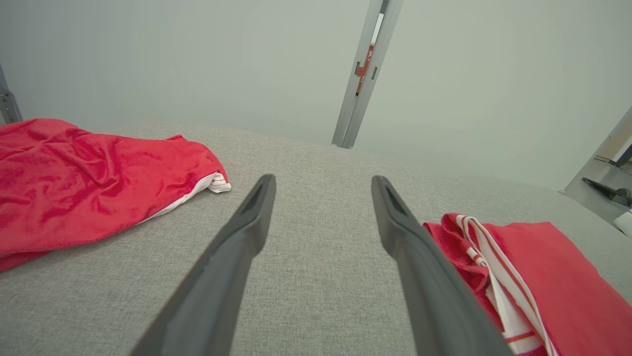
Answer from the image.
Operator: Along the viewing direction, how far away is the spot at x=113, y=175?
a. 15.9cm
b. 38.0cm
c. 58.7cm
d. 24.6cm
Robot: d
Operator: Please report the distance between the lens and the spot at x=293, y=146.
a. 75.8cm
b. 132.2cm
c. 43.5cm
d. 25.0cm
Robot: c
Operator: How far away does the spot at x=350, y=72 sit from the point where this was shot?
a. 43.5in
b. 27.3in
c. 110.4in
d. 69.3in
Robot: b
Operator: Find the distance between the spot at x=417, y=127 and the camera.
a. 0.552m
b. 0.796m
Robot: b
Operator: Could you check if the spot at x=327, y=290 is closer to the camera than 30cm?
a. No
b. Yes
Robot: b
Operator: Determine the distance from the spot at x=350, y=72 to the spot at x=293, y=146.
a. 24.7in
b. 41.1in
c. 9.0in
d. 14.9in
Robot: d
